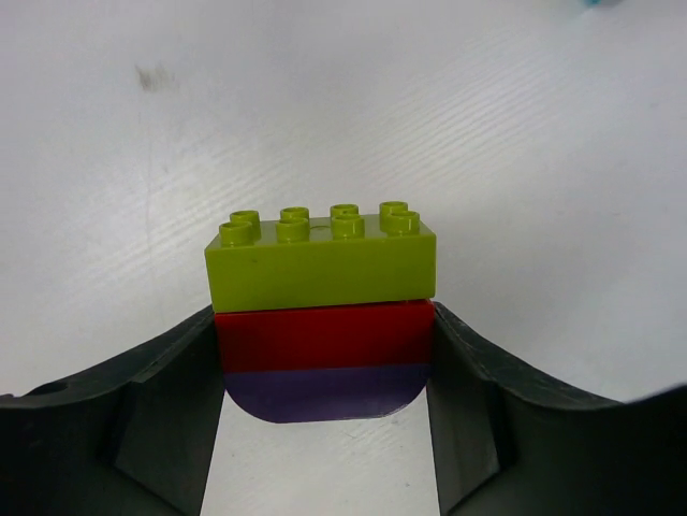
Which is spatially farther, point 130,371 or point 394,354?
point 394,354

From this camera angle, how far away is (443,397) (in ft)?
0.362

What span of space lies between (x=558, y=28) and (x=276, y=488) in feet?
0.944

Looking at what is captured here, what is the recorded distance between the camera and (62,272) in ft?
0.713

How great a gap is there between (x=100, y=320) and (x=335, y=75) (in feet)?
0.580

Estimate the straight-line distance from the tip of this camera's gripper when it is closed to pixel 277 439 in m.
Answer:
0.118

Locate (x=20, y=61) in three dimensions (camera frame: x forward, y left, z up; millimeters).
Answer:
(205, 157, 100)

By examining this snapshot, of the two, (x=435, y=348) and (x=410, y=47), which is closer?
(x=435, y=348)

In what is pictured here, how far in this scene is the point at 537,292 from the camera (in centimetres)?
22.6

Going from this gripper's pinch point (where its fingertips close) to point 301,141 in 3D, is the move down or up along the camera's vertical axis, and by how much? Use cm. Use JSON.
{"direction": "up", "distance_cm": 8.0}

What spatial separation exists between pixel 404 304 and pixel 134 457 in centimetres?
7.6

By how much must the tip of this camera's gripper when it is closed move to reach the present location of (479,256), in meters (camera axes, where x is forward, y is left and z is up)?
(0.074, -0.080, 0.021)

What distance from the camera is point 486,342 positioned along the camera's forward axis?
106mm

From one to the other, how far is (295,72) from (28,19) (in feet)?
0.433

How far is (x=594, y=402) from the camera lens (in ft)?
0.217

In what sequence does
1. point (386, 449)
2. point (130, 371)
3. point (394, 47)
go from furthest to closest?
1. point (386, 449)
2. point (394, 47)
3. point (130, 371)

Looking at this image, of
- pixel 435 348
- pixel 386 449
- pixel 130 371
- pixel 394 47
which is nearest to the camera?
pixel 130 371

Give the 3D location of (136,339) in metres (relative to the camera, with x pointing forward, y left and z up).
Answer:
(0.222, 0.108, -0.040)

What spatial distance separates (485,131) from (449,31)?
0.174 feet

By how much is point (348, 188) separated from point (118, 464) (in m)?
0.169

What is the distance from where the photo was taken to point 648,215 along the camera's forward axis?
22.4cm

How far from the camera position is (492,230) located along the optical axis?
222 mm

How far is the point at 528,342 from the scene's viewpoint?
0.229m

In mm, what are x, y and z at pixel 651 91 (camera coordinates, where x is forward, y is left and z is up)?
(216, -163, 90)

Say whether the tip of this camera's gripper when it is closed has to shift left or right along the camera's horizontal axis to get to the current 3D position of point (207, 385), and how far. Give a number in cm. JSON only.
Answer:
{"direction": "left", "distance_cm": 3.2}

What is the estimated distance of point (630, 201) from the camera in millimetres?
222

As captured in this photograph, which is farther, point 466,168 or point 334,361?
point 466,168
